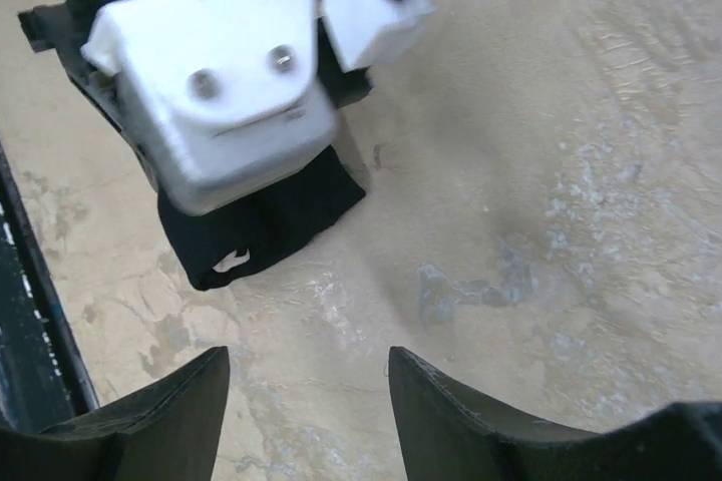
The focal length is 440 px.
To be level with the garment at (251, 232), the gripper must still advance 9.2 cm.
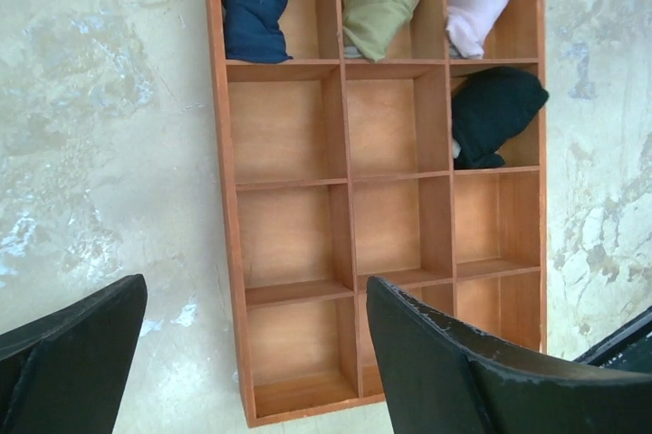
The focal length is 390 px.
To be level with the dark blue cloth at (254, 38), the gripper must still advance 18.3 cm.
